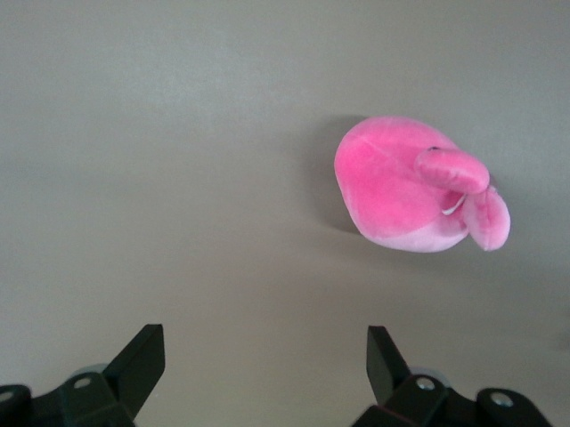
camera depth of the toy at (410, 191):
33.3cm
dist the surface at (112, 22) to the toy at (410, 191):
43.2cm
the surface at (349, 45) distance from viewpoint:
42.8cm
